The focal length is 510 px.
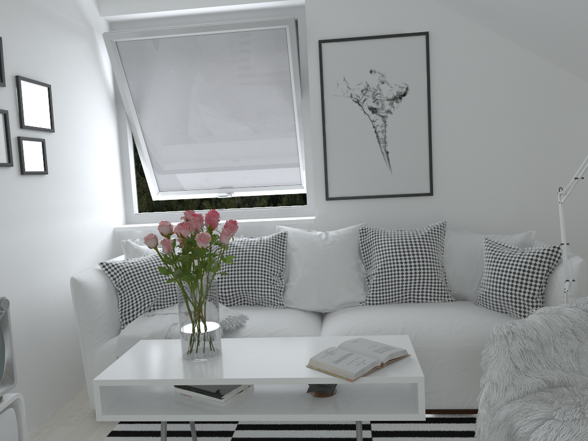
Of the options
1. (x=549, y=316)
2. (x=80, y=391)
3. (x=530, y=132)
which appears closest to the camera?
(x=549, y=316)

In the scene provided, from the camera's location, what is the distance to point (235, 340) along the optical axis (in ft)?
7.39

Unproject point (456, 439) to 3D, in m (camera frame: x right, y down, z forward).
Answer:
(0.74, 0.99, 2.30)

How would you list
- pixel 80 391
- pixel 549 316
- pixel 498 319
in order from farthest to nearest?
pixel 80 391 > pixel 498 319 > pixel 549 316

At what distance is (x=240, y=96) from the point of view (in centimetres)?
364

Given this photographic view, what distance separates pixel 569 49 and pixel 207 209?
235 inches

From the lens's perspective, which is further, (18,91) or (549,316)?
(18,91)

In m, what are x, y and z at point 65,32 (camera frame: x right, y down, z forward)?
(-1.38, -1.14, 3.08)

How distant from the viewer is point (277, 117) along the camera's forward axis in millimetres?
3716

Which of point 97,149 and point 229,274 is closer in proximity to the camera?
point 229,274

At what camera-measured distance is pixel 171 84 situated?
3.62 metres

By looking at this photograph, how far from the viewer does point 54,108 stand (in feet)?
9.58

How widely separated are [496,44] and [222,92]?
6.13 feet

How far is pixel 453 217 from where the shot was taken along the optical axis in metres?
3.44

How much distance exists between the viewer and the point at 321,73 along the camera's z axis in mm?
3412

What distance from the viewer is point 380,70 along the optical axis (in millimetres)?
3378

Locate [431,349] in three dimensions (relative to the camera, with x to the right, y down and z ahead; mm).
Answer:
(663, 622, 2456)

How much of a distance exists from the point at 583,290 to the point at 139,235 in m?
2.78

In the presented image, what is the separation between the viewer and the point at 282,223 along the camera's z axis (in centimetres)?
348

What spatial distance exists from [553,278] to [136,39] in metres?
2.94

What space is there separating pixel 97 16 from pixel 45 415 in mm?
2560

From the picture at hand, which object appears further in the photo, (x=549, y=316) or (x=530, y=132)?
(x=530, y=132)

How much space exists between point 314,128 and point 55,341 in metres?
2.06
